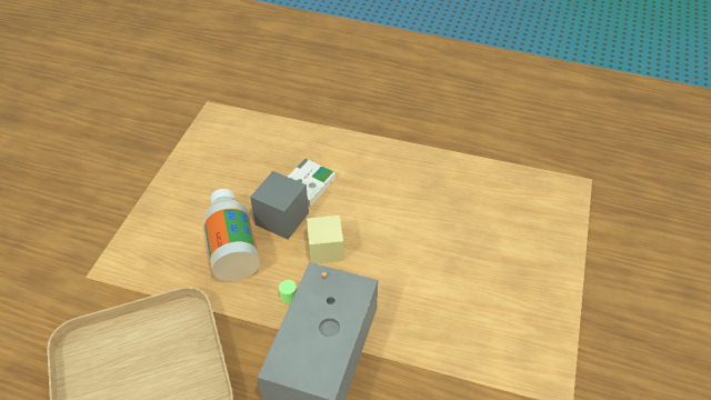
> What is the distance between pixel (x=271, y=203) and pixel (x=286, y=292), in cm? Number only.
11.5
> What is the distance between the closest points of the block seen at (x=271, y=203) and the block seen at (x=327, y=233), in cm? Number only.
2.2
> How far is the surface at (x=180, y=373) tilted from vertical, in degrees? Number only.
90
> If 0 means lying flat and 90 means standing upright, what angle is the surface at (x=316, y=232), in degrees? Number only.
0
